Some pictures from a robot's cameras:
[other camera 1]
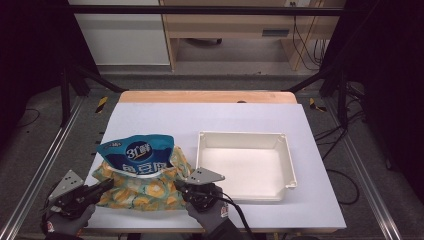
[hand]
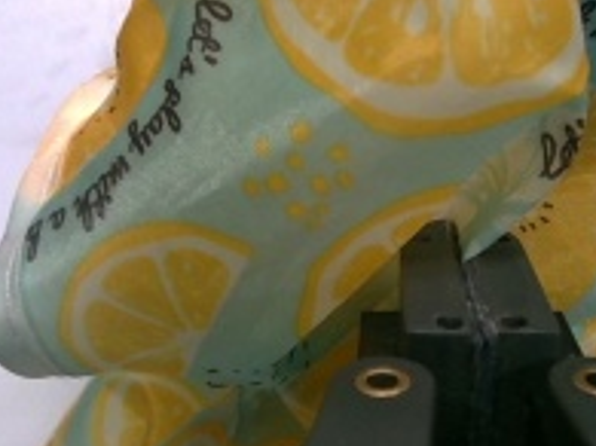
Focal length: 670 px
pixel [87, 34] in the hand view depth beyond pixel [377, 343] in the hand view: 9.2 inches
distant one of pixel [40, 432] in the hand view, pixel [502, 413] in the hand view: pixel [40, 432] in the hand view
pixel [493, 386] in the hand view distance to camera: 3.1 inches
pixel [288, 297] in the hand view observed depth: 3.6 inches
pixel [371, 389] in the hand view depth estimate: 2.7 inches
